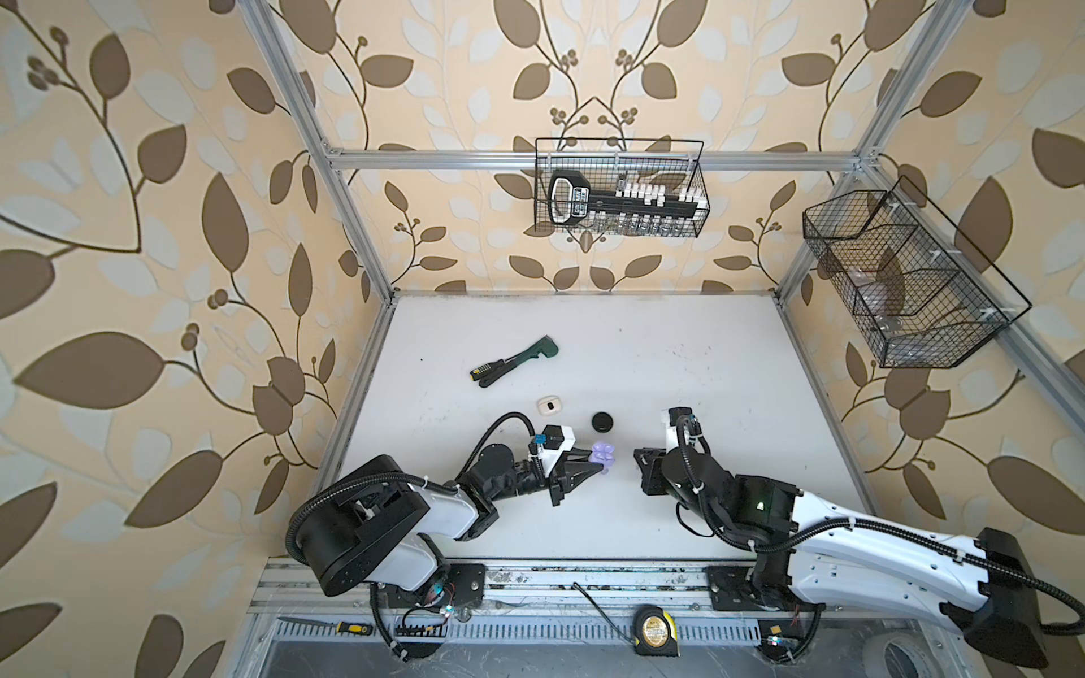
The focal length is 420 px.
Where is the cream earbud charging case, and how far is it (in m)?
(550, 404), 0.965 m
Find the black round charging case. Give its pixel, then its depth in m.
(601, 422), 0.950 m
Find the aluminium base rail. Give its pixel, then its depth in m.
(480, 604), 0.730 m
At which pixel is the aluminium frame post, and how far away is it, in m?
(259, 12), 0.723 m
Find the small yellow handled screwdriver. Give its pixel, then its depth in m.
(349, 628), 0.705 m
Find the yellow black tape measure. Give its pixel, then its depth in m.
(655, 631), 0.681 m
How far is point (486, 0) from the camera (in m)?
0.73
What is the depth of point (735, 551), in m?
0.80
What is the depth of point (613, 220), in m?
0.88
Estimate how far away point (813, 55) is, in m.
0.79
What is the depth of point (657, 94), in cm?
84.5
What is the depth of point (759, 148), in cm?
92.0
